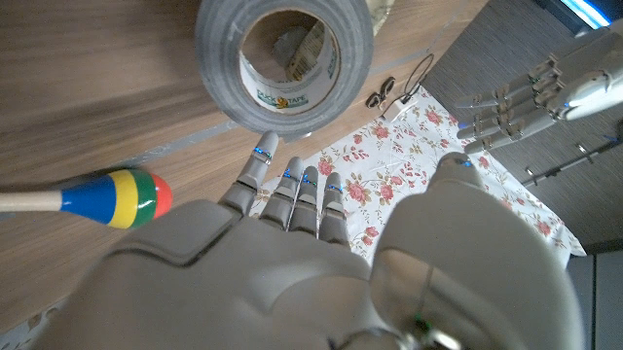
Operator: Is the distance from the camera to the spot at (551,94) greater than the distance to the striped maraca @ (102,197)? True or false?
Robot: True.
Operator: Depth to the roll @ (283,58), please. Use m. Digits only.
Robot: 0.238
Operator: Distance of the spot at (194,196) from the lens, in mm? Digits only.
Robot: 375
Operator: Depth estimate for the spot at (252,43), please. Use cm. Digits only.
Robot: 21.5
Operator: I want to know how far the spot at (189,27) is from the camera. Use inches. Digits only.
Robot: 6.6
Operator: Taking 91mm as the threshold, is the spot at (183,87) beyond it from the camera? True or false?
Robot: True.
